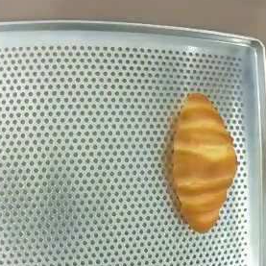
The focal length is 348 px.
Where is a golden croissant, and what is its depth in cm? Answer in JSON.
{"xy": [202, 163], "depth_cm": 33.8}
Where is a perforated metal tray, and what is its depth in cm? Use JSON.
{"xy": [11, 168], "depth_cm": 32.0}
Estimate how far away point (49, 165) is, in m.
0.334
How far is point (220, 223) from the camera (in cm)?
40.1
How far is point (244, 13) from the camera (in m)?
0.400
